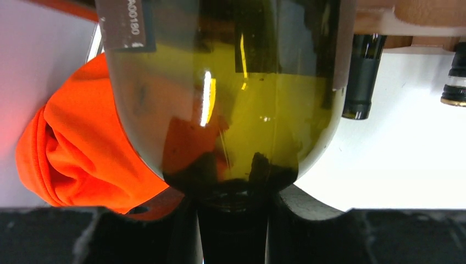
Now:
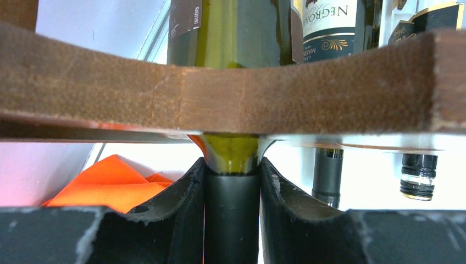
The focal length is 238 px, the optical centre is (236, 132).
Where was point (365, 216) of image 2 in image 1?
on the gripper
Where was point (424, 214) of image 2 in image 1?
on the gripper
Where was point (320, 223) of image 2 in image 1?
on the gripper
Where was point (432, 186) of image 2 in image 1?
out of view
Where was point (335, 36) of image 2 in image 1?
out of view
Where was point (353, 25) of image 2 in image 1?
out of view
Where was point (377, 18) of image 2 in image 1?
out of view
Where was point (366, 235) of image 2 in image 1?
on the gripper
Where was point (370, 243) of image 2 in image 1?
on the gripper
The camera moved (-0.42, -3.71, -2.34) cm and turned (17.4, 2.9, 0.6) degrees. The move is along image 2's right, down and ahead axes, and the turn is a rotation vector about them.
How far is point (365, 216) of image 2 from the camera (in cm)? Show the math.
Match in image 1: it moves with the camera, so can't triangulate
Depth by eye ≈ 3.4 cm
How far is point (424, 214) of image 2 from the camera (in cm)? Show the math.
Match in image 1: it moves with the camera, so can't triangulate
Depth by eye ≈ 3.4 cm
